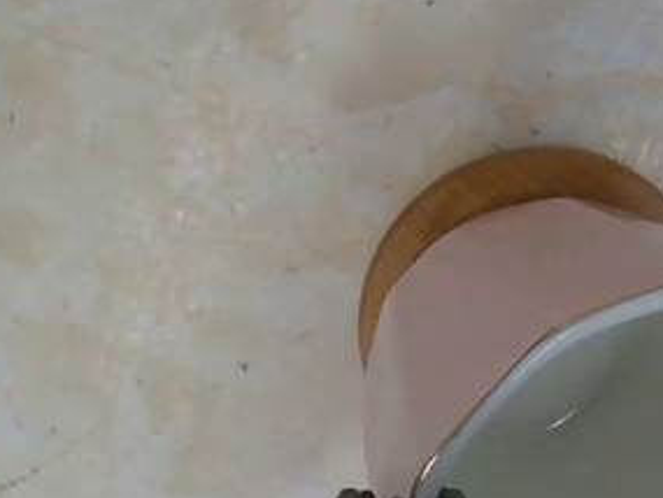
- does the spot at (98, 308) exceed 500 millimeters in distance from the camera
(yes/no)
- No
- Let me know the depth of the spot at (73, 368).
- 266 millimeters
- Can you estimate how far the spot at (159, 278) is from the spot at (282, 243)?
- 32 millimeters
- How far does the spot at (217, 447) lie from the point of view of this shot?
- 268 millimeters
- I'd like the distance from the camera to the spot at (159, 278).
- 259 millimeters
